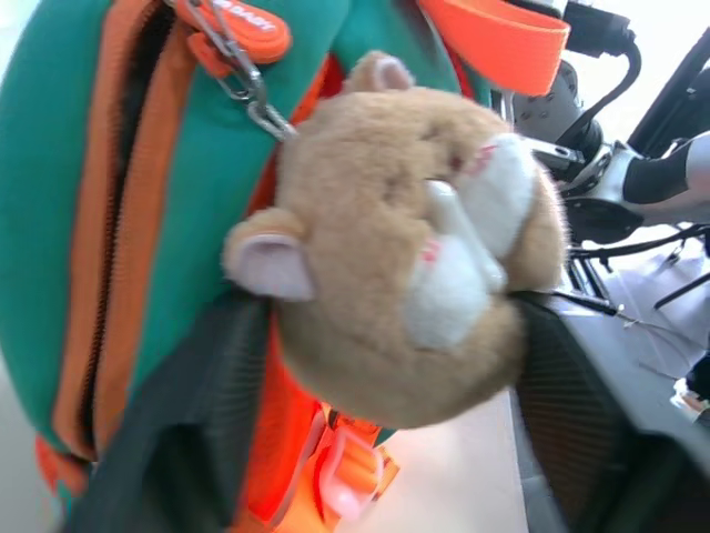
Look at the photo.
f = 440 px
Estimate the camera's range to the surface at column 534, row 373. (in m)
~0.081m
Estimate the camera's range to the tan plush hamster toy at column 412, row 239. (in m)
~0.079m
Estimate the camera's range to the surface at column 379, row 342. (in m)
~0.080m
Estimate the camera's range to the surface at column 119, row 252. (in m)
~0.091m
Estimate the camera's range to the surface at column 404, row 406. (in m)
~0.083m
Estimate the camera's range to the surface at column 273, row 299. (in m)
~0.088m
